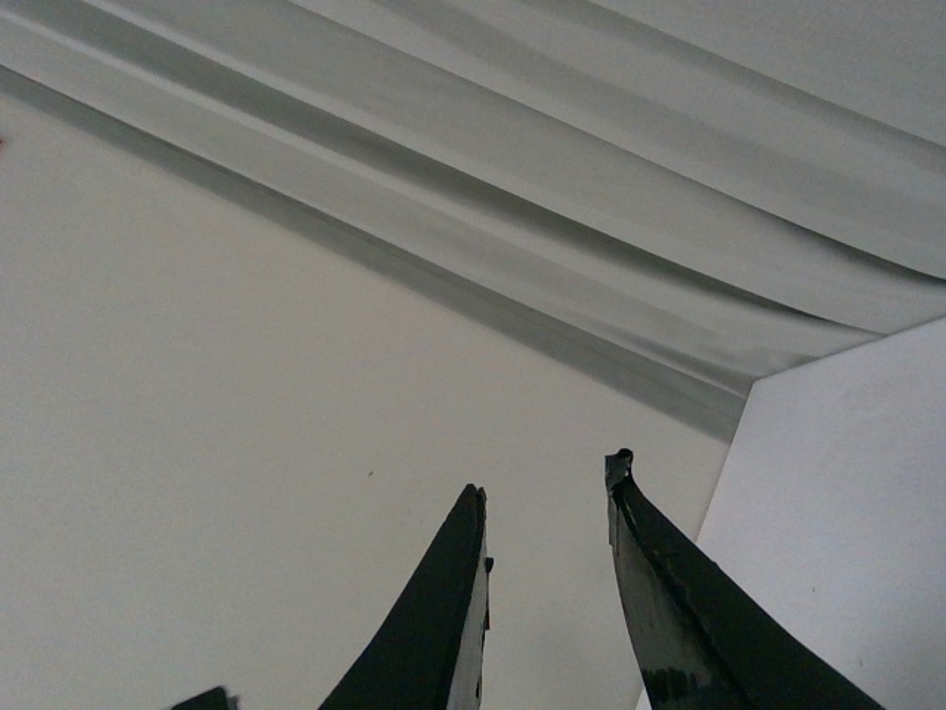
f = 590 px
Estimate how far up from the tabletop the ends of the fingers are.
12.8 inches
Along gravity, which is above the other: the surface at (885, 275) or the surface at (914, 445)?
The surface at (885, 275)
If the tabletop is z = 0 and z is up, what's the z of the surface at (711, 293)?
6.5 inches
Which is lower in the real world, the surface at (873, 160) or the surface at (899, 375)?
The surface at (899, 375)
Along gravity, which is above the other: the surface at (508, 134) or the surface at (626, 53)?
The surface at (508, 134)
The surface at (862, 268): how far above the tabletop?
3.8 inches
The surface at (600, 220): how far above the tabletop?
11.6 inches
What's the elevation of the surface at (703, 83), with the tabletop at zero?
11.2 inches
